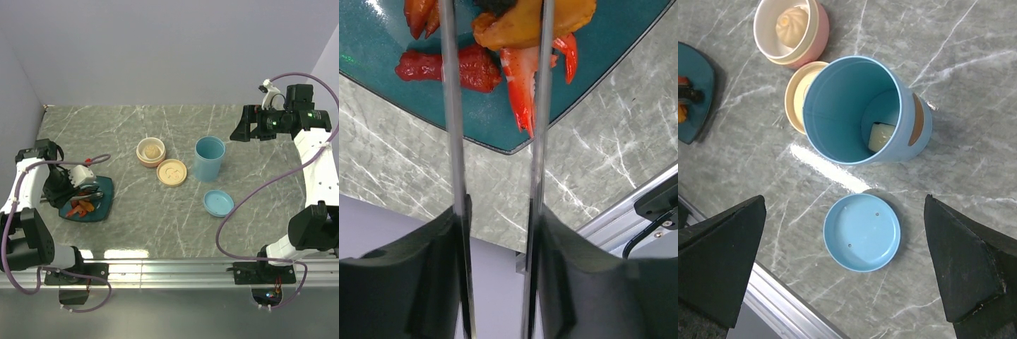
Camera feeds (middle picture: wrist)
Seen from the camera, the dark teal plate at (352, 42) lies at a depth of 16.5 centimeters.
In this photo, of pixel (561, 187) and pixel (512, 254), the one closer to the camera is pixel (561, 187).
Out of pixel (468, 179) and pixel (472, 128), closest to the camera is pixel (472, 128).
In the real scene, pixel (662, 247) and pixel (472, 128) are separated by 30.1 centimeters, point to point.
